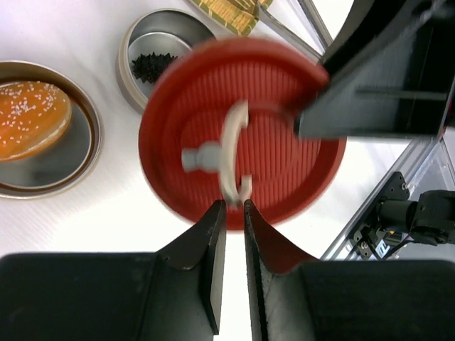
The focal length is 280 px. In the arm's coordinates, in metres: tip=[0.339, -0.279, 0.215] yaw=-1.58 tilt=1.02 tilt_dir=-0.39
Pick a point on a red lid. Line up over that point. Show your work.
Red lid: pixel (228, 71)
Spot straight below the gripper: (232, 206)
Offset right in the image: about -0.010 m
Offset up in the image: about 0.067 m
Image right, in the arm's axes = (cos(yaw), sin(yaw)) = (cos(-1.58), sin(-1.58)) = (-0.009, -1.000)
Image up, in the arm's axes = (-sin(yaw), cos(yaw)) = (1.000, -0.009)
Move = offset right * image right + offset up * image up = -0.010 * (-0.009, -1.000) + 0.067 * (1.000, -0.009) = (0.067, 0.009) m
New position = tip + move = (0.339, -0.279) + (0.067, 0.009) = (0.406, -0.270) m
Length of the move = sqrt(0.067^2 + 0.009^2) = 0.068 m
Lined up before the move (within 0.02 m)? 0.068 >= 0.02, so no
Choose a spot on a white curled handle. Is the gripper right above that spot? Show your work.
White curled handle: pixel (236, 120)
Spot straight below the gripper: (232, 206)
Offset right in the image: about -0.006 m
Offset up in the image: about 0.043 m
Image right, in the arm's axes = (cos(yaw), sin(yaw)) = (cos(-1.58), sin(-1.58)) = (-0.009, -1.000)
Image up, in the arm's axes = (-sin(yaw), cos(yaw)) = (1.000, -0.009)
Move = offset right * image right + offset up * image up = -0.006 * (-0.009, -1.000) + 0.043 * (1.000, -0.009) = (0.043, 0.006) m
New position = tip + move = (0.339, -0.279) + (0.043, 0.006) = (0.382, -0.273) m
Length of the move = sqrt(0.043^2 + 0.006^2) = 0.043 m
Lined up (within 0.02 m)? 0.043 >= 0.02, so no
